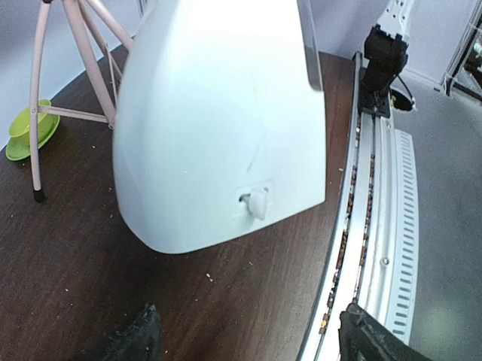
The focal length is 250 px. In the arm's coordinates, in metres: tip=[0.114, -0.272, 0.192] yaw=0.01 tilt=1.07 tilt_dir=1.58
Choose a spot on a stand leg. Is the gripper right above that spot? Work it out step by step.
Stand leg: at (108, 103)
Spot straight below the gripper: (249, 339)
Offset right in the picture: about -0.220 m
Offset up in the picture: about 0.294 m
Picture right, in the arm's axes = (cos(yaw), sin(yaw)) = (cos(0.01), sin(0.01)) = (1.000, 0.010)
Picture up, in the arm's axes = (-sin(yaw), cos(yaw)) = (-0.010, 1.000)
Move = offset right * picture right + offset up * picture up = -0.220 * (1.000, 0.010) + 0.294 * (-0.010, 1.000) = (-0.223, 0.292) m
Target = tip + move = (0.114, -0.272) + (-0.223, 0.292) = (-0.109, 0.020) m
Distance to move = sqrt((-0.223)^2 + 0.292^2) = 0.367 m
Lined up (within 0.02 m)? 0.367 >= 0.02, so no
